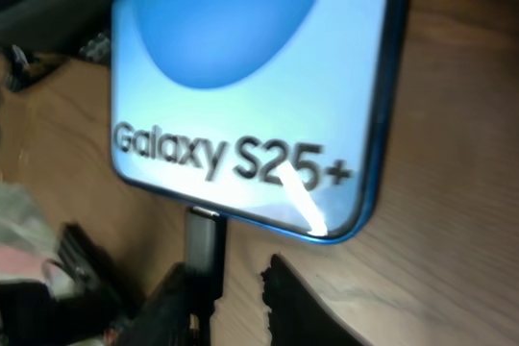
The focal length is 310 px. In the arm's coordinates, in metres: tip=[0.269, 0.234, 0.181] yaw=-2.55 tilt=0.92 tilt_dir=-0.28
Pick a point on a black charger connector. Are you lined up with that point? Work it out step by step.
Black charger connector: at (203, 235)
Going straight down, the gripper lands at: (380, 261)
Gap right in the image ~ 0.007 m, after correcting for the viewing angle (in raw pixels, the point is left of the landing spot)
Gap up in the image ~ 0.014 m
Image right, in the arm's axes = (cos(yaw), sin(yaw)) = (cos(-2.55), sin(-2.55)) = (-0.830, -0.558)
Image up, in the arm's axes = (-sin(yaw), cos(yaw)) = (0.558, -0.830)
Move = gap right * image right + gap up * image up = 0.007 * (-0.830, -0.558) + 0.014 * (0.558, -0.830) = (0.002, -0.016) m
Target = tip + move = (0.269, 0.234) + (0.002, -0.016) = (0.271, 0.218) m
Length of the move = sqrt(0.002**2 + (-0.016)**2) = 0.016 m
Lined up (within 0.02 m)? 0.016 < 0.02, so yes
